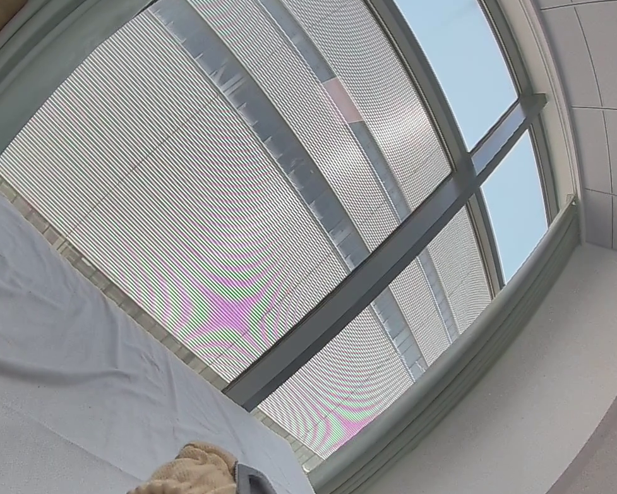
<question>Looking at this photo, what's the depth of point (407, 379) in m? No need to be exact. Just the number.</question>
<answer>1.8</answer>
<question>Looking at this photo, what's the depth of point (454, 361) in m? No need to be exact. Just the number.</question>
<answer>1.8</answer>
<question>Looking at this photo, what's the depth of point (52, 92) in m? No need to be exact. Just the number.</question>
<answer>0.7</answer>
